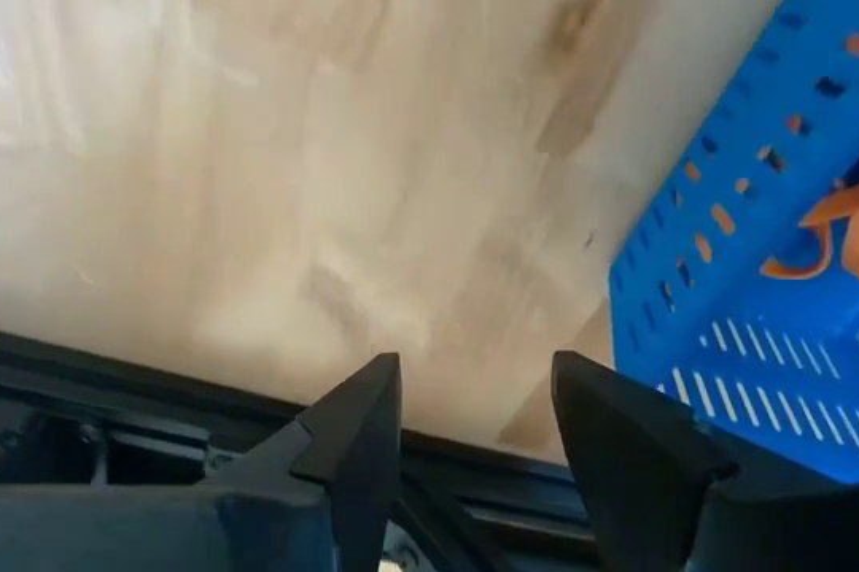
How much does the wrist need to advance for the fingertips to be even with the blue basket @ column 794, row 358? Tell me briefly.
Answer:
It's 1.8 inches.
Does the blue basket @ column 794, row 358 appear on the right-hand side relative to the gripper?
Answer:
Yes
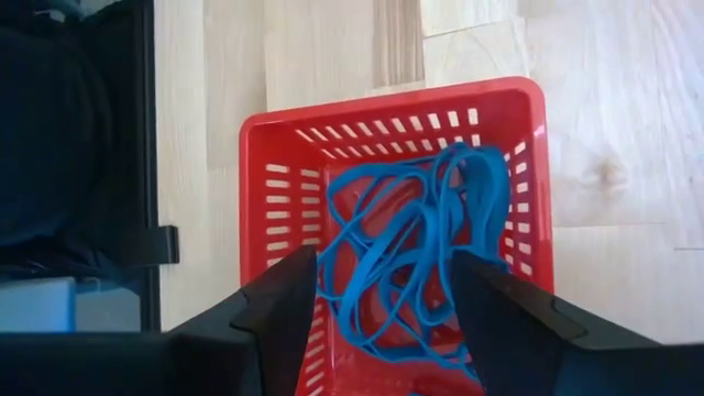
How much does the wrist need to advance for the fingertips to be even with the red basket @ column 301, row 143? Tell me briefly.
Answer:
It's 2.4 inches.
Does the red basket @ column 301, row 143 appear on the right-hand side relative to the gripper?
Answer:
No
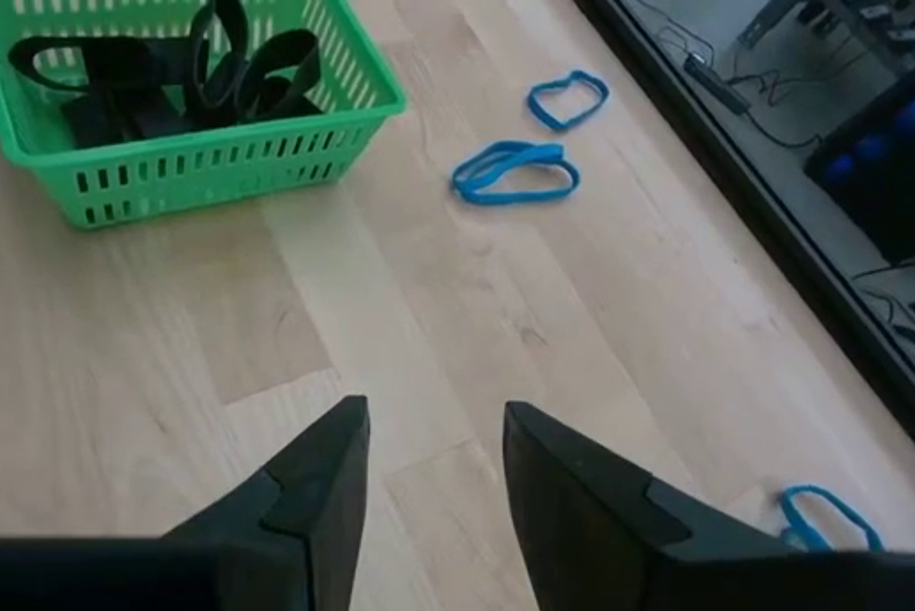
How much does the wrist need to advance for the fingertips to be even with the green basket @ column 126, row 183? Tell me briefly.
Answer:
It's 4.9 inches.
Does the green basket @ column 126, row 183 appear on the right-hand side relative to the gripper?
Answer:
No
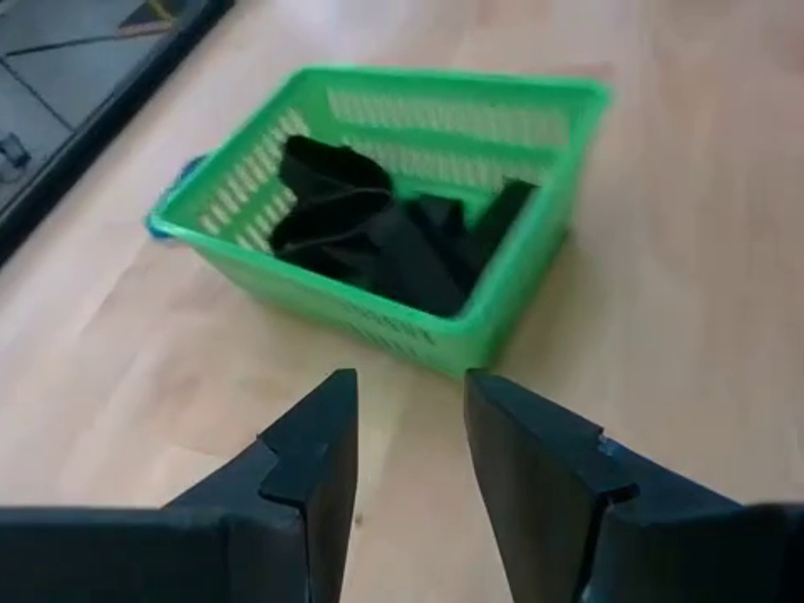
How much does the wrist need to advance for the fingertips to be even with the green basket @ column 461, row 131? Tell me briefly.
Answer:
It's 5.6 inches.
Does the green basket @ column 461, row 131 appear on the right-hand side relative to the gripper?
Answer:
Yes
